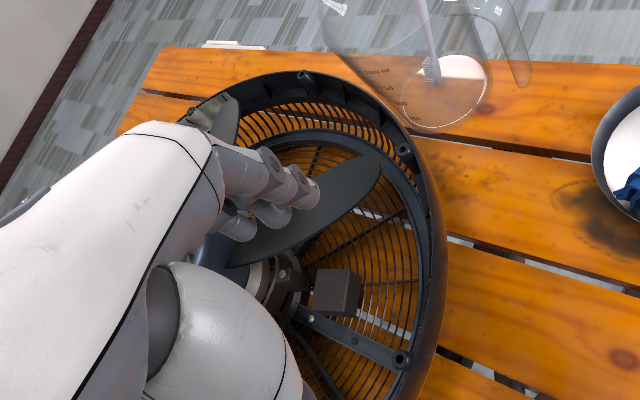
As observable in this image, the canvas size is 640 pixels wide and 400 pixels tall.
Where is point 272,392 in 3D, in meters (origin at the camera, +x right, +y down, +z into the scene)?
(-0.010, 0.041, 0.107)

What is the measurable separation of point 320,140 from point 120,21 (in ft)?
9.014

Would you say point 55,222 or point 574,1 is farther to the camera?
point 574,1

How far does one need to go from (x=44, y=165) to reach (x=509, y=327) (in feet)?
9.208

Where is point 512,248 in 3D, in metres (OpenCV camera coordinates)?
(0.161, 0.041, 0.422)

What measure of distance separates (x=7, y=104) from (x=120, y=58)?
2.303ft

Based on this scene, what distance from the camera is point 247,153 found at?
171 millimetres

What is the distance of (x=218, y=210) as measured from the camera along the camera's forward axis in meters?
0.128

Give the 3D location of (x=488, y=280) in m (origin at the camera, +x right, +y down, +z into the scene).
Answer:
(0.141, 0.067, 0.422)

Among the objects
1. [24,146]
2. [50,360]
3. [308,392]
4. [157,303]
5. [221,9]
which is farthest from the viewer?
[24,146]

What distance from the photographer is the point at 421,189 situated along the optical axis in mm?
418

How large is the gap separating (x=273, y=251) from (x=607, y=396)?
25.8cm

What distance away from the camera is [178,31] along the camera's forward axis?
8.041 ft

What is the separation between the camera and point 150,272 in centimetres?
9.8

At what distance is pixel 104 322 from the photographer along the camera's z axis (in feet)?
0.260

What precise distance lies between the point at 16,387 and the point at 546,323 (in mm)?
389

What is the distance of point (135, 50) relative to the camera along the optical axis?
103.46 inches

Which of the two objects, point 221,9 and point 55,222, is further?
point 221,9

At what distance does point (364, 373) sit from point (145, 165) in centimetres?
38.3

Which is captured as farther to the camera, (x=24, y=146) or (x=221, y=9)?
(x=24, y=146)

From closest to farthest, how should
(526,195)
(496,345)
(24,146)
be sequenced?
(496,345)
(526,195)
(24,146)

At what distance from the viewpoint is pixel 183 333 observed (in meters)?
0.093

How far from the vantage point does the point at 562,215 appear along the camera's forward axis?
410 millimetres
